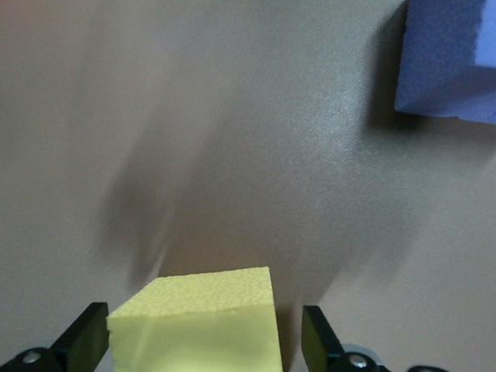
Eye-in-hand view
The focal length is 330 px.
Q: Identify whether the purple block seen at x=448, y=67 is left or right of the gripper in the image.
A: With the gripper as reference, the purple block seen at x=448, y=67 sits to the right.
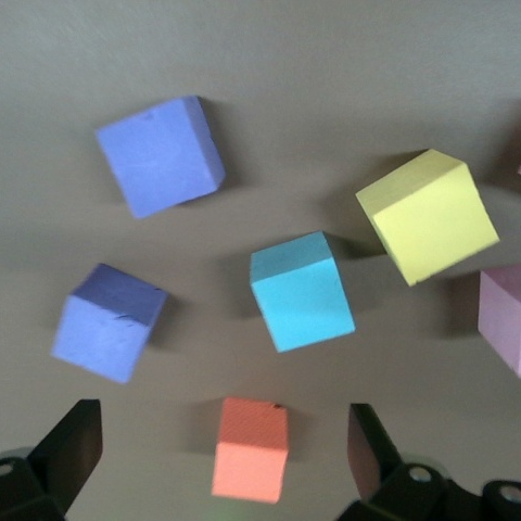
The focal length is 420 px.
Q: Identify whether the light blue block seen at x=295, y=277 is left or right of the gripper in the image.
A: With the gripper as reference, the light blue block seen at x=295, y=277 sits to the right.
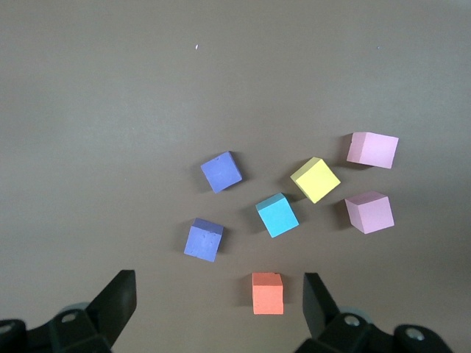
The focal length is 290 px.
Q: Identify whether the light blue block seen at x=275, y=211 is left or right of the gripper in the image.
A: With the gripper as reference, the light blue block seen at x=275, y=211 sits to the right.
